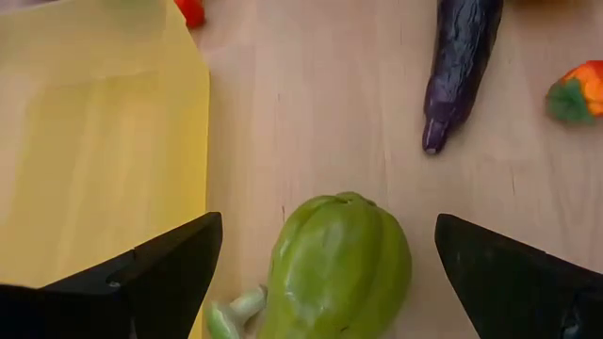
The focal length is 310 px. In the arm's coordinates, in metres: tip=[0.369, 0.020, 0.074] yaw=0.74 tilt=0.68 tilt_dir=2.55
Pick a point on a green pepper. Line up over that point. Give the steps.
Green pepper: at (339, 268)
Going straight down, the gripper lands at: (339, 234)
Error right in the image ≈ 0.000 m
Error up in the image ≈ -0.015 m
Image right, in the arm's axes = (cos(yaw), sin(yaw)) = (cos(0.74), sin(0.74)) = (0.738, 0.674)
Image up, in the arm's axes = (-sin(yaw), cos(yaw)) = (-0.674, 0.738)
Move = error right · image right + error up · image up = 0.000 · (0.738, 0.674) + (-0.015) · (-0.674, 0.738) = (0.010, -0.011) m
Target = tip + move = (0.369, 0.020) + (0.010, -0.011) = (0.379, 0.009) m
Length of the move = √(0.010² + (-0.011)²) = 0.015 m
Already lined up (within 0.02 m)? 0.015 < 0.02, so yes
